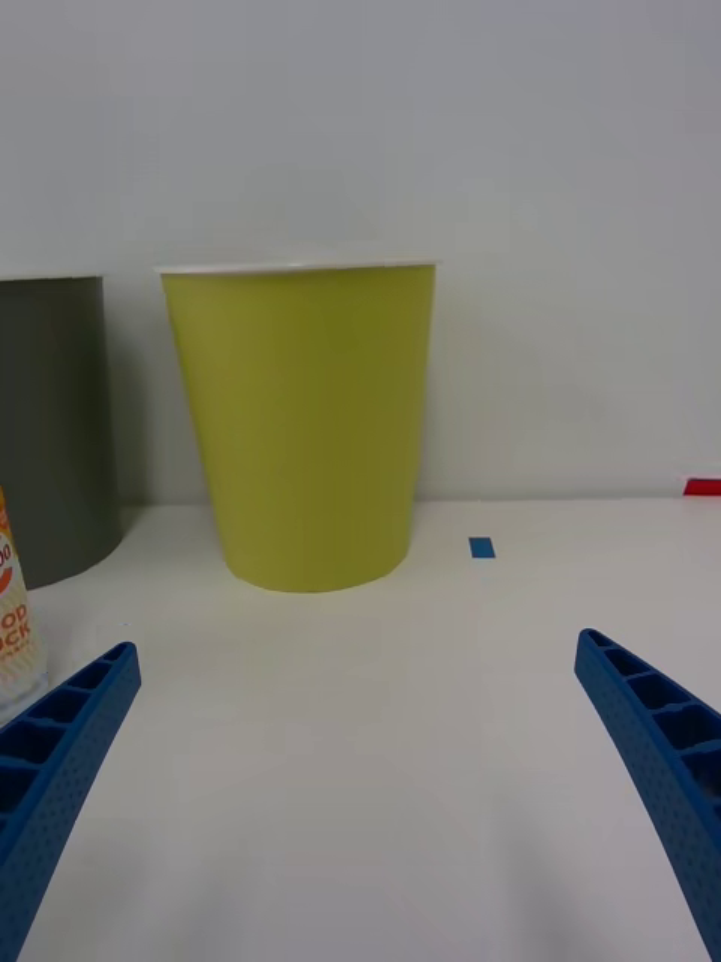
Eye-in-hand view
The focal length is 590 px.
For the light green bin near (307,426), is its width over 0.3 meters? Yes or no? No
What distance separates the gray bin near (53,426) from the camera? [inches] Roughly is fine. 17 inches
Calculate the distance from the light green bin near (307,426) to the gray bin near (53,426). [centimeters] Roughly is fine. 19 centimeters
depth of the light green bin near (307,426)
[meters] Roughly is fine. 0.39 meters
